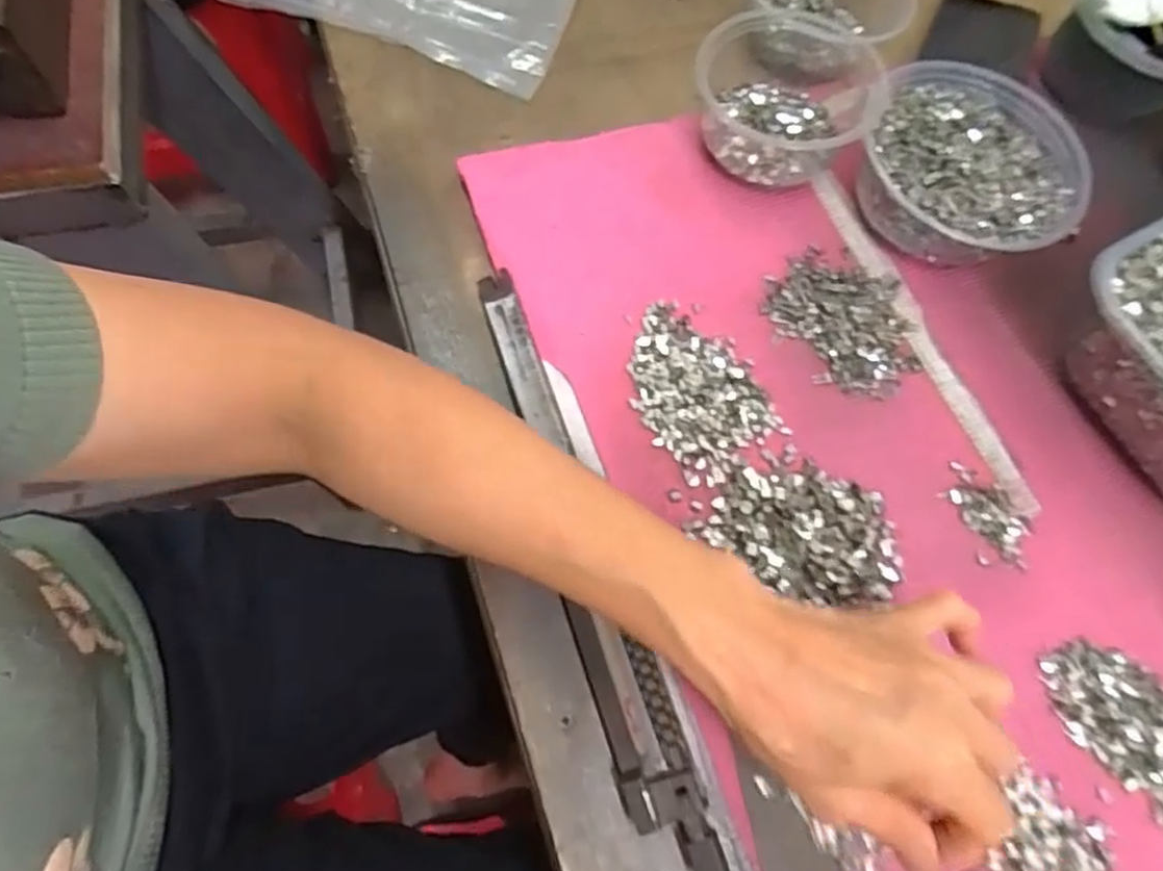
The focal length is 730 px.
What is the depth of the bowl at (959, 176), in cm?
45.9
